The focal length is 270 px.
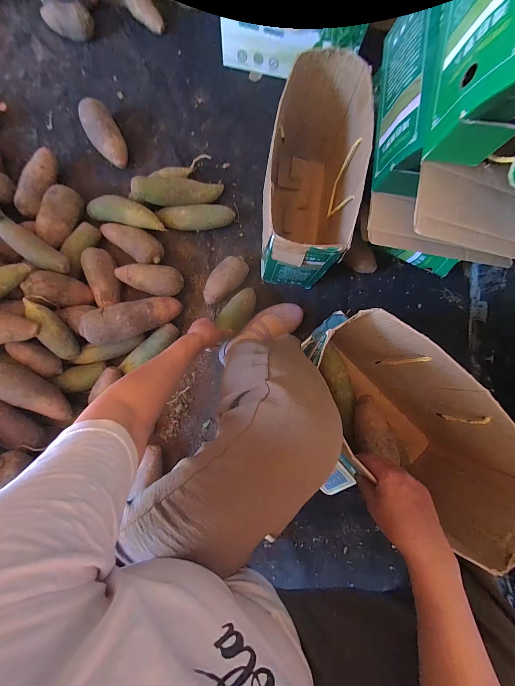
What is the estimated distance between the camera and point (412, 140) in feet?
1.251

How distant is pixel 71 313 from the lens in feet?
2.028

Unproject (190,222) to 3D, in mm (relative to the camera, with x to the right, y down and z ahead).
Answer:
(-168, -302, 681)

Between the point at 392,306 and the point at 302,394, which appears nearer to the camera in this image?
the point at 302,394

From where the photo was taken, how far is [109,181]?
2.279 ft

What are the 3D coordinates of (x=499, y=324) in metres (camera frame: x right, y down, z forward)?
(0.582, -0.044, 0.655)

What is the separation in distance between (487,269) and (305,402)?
709 mm

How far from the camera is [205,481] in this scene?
0.903ft

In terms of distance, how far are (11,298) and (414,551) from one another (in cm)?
79.3

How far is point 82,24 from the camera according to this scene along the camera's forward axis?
0.679 m

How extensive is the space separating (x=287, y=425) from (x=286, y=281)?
19.56 inches

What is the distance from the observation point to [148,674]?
0.143m

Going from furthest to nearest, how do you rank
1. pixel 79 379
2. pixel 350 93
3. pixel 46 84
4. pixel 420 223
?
pixel 46 84 > pixel 79 379 > pixel 350 93 > pixel 420 223

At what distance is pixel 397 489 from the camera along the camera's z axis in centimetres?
33.0

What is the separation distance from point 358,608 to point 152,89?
45.30 inches

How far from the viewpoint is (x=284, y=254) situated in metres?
0.526

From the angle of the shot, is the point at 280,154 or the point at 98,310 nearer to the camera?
the point at 98,310

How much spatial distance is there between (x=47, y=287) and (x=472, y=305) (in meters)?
1.031

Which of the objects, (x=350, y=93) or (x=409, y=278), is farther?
(x=409, y=278)

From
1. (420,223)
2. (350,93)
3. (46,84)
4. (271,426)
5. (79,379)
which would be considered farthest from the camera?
(46,84)

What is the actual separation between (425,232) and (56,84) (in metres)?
0.991

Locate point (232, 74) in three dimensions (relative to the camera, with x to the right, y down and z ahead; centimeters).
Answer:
(-6.8, -72.3, 73.3)

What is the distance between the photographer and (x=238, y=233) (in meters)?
0.728
